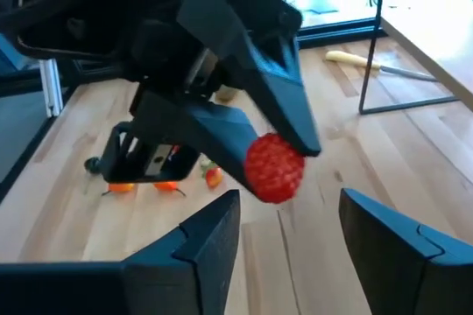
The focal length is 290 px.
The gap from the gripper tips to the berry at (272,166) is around 0.022 metres.
